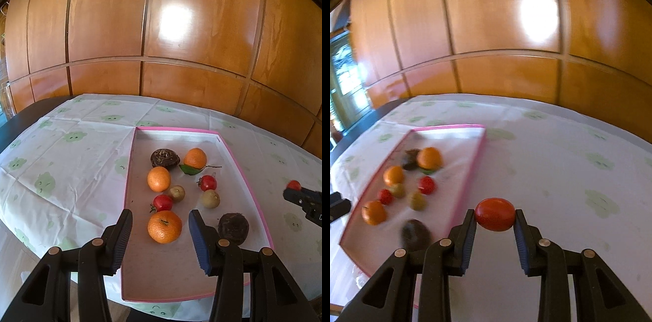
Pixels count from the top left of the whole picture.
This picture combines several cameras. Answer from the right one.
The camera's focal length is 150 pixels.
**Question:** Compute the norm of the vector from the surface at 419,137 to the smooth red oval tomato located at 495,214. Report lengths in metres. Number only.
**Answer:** 0.306

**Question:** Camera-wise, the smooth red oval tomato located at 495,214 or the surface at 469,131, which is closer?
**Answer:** smooth red oval tomato located at 495,214

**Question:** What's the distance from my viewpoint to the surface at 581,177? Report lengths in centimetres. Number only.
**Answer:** 22.0

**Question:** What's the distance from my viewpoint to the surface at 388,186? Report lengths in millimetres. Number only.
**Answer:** 239

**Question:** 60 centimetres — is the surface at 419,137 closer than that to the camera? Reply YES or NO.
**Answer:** YES

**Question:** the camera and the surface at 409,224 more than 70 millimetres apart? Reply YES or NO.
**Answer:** YES

